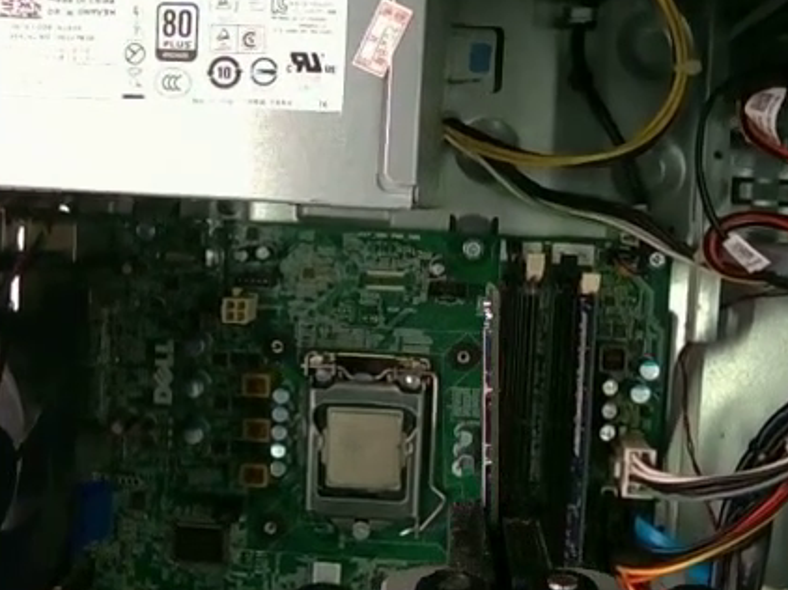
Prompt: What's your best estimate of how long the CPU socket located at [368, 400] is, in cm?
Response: 6.6 cm

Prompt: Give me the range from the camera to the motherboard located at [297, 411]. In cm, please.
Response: 29.8 cm

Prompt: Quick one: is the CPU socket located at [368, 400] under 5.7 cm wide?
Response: yes

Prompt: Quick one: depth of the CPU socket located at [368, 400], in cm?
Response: 29.2 cm

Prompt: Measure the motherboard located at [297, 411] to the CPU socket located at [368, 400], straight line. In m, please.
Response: 0.030 m

